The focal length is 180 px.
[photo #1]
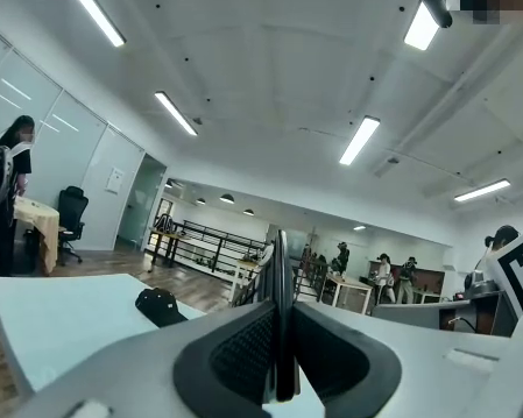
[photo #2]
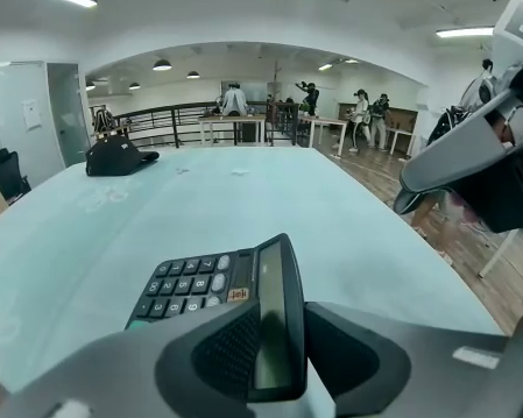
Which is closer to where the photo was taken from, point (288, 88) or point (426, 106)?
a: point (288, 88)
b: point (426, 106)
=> b
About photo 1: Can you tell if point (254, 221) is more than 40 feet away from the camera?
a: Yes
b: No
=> b
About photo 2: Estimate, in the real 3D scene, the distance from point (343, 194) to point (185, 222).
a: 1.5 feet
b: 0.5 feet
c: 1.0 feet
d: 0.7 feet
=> c
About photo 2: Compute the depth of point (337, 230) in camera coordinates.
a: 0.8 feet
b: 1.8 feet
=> a
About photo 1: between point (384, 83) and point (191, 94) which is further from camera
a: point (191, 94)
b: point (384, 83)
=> a
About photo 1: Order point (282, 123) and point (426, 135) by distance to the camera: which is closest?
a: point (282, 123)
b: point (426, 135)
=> b
